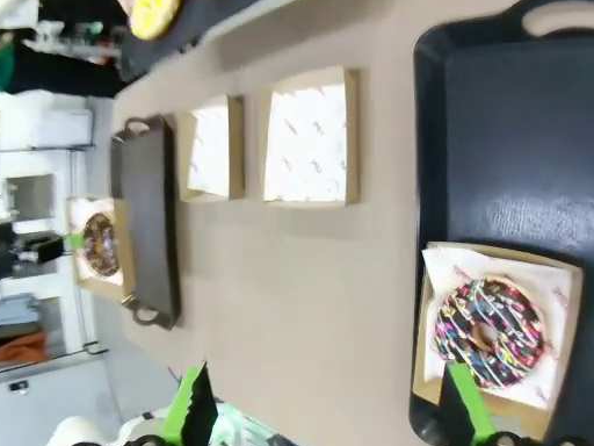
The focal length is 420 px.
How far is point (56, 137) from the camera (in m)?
3.288
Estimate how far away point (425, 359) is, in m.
0.366
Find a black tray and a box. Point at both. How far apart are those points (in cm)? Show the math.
Black tray: at (552, 137), depth ≈ 28.8 cm
Box: at (310, 135), depth ≈ 46.3 cm
Offset in the image plane ≈ 20.0 cm
Depth offset = 46.3 - 28.8 = 17.5 cm
Straight-line distance = √(offset in the image plane² + depth offset²) = √(20.0² + 17.5²) = 26.6 cm
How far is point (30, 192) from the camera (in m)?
3.195
